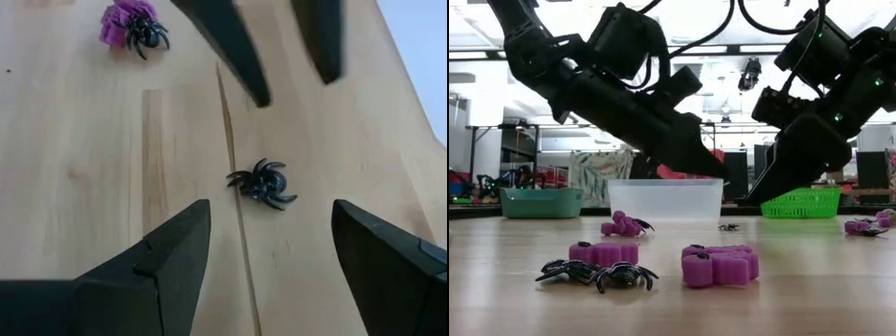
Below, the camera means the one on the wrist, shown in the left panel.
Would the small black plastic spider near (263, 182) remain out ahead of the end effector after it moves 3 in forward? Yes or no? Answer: No
